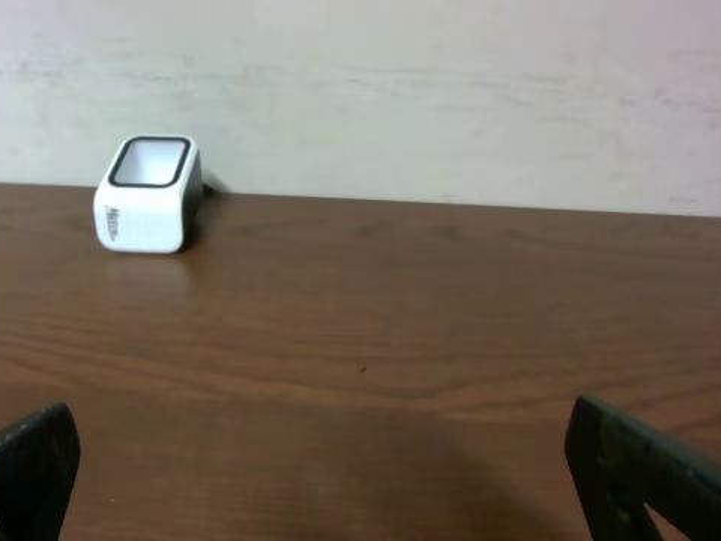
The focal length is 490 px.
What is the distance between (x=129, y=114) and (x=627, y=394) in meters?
0.563

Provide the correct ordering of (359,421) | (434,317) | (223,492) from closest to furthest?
1. (223,492)
2. (359,421)
3. (434,317)

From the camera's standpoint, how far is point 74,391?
0.315 m

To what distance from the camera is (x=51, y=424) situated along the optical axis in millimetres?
81

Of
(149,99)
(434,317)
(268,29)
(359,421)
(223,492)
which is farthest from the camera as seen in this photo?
(149,99)

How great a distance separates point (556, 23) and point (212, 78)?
0.360 m

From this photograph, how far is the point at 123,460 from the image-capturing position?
27.3 cm

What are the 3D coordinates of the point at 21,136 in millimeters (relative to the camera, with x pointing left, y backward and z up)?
(423, -567, 168)

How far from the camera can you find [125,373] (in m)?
0.332

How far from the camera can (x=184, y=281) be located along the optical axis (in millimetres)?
434

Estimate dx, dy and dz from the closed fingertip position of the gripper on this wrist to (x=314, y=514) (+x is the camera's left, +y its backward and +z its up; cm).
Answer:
(1.5, -16.0, -9.4)

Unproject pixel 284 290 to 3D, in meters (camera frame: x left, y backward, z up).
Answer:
(0.068, -0.430, -0.018)

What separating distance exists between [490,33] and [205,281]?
37.4cm

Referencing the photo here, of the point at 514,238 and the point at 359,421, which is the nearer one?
the point at 359,421

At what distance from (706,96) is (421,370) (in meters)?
0.435

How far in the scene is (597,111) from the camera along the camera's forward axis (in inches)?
21.23

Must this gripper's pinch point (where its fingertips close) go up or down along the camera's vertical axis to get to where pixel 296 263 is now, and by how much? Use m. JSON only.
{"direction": "up", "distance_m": 0.041}

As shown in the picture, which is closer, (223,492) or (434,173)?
(223,492)

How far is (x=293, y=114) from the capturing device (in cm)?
54.7

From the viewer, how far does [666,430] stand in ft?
1.043

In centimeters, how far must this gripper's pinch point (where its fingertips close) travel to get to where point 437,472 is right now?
21.0

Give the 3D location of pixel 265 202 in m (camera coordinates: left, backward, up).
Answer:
(0.117, -0.586, 0.083)

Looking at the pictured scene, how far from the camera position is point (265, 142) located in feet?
1.854

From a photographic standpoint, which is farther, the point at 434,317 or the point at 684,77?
the point at 684,77

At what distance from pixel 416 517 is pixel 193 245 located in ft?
1.136

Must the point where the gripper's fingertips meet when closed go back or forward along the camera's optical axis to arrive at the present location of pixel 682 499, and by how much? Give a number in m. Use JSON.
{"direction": "back", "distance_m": 0.024}

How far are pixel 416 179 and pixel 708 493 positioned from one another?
53.6 centimetres
